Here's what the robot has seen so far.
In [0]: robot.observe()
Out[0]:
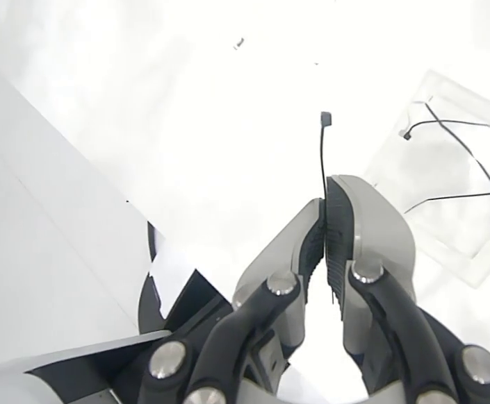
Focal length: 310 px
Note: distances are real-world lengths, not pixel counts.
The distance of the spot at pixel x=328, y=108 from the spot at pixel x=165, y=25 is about 191 mm.
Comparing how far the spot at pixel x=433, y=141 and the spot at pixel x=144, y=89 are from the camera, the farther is the spot at pixel x=144, y=89.
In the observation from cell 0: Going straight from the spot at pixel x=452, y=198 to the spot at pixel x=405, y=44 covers 113 mm.
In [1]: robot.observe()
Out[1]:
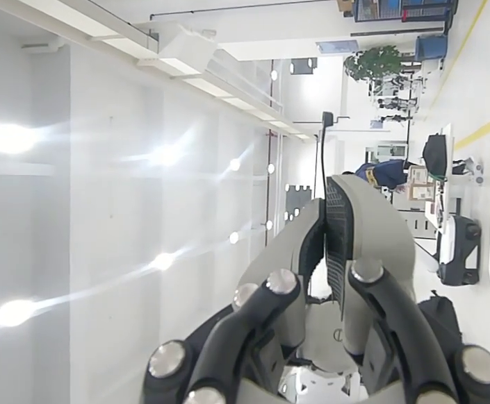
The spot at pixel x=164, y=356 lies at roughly 94 mm from the camera.
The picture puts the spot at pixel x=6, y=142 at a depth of 4033 mm.
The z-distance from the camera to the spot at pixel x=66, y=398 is 4457 mm.
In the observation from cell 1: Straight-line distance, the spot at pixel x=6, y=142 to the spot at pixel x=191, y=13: 2927 mm.
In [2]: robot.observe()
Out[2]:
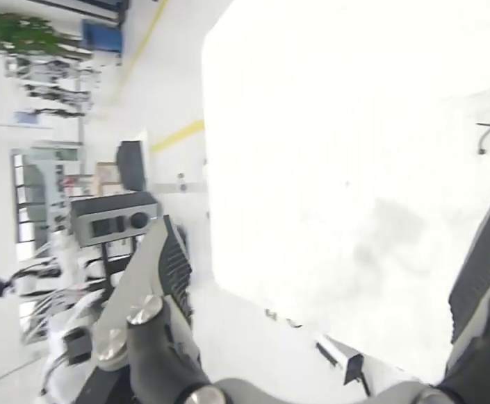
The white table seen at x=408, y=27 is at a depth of 277 mm.
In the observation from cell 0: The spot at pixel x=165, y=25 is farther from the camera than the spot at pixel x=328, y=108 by 90 mm.
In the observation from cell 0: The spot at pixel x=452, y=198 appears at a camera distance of 187 mm.
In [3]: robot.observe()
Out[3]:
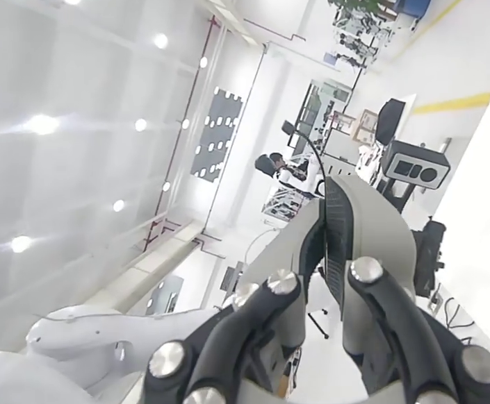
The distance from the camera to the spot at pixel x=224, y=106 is 7305 mm.
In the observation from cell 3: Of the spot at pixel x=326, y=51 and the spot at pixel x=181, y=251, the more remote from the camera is the spot at pixel x=181, y=251.
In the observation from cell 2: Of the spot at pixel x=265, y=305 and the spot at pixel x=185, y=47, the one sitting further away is the spot at pixel x=185, y=47.
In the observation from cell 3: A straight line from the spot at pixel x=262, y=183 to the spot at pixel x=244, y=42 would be 3189 mm long.
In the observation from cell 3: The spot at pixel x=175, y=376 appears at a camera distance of 75 mm.
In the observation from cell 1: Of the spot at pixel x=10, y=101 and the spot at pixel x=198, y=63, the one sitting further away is the spot at pixel x=198, y=63.
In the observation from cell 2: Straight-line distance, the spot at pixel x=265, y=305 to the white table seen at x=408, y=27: 483 mm.
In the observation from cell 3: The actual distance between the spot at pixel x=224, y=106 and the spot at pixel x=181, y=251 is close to 3383 mm.
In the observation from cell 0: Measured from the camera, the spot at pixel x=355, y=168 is 228 mm away.
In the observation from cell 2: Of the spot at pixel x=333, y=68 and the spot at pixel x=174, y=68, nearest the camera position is the spot at pixel x=333, y=68.
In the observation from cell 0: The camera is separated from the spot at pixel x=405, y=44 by 194 mm.
